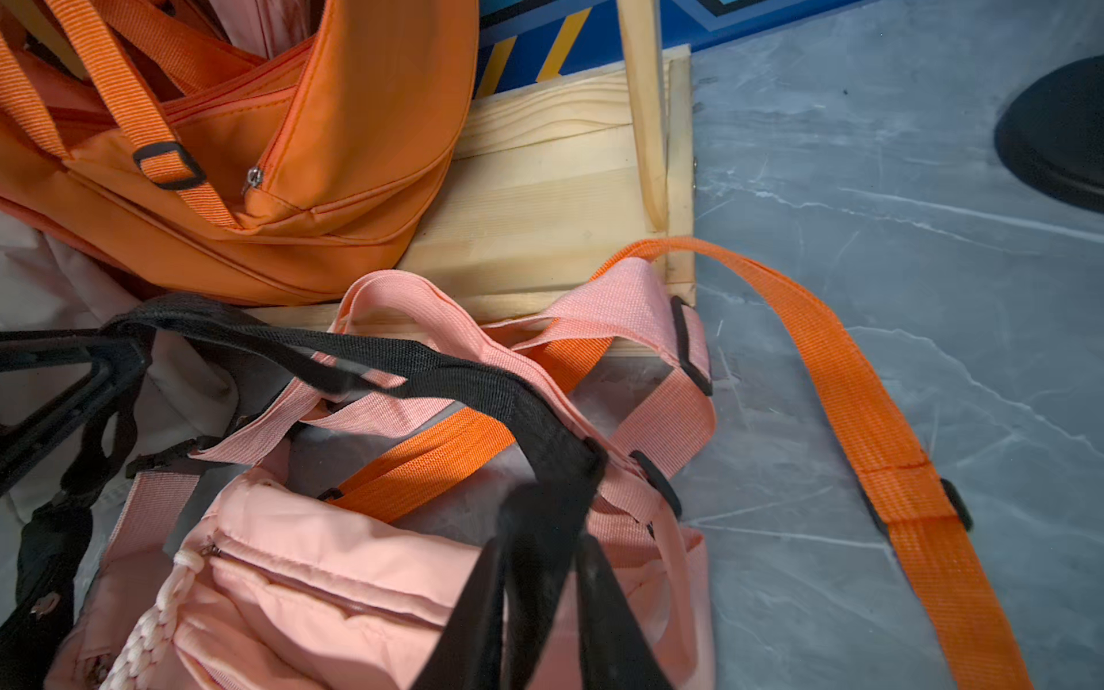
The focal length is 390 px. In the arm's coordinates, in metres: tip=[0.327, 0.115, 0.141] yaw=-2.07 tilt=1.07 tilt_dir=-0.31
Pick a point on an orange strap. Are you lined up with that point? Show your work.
Orange strap: pixel (899, 478)
Where the gripper would land if lowered vertically: (625, 582)
Offset right in the picture ~ 0.126 m
Offset up in the picture ~ 0.036 m
Picture right, in the arm's axes = (cos(yaw), sin(yaw)) = (cos(-2.07), sin(-2.07)) = (-0.479, -0.878)
Picture up, in the arm's axes = (-sin(yaw), cos(yaw)) = (0.878, -0.479)
Move = offset right * picture right + offset up * picture up = 0.126 * (-0.479, -0.878) + 0.036 * (0.878, -0.479) = (-0.029, -0.128) m
Goal = tip + move = (0.327, 0.115) + (-0.029, -0.128) = (0.298, -0.013) m
Distance to move = sqrt((-0.029)**2 + (-0.128)**2) = 0.131 m
Lined up (within 0.02 m)? 0.131 >= 0.02, so no
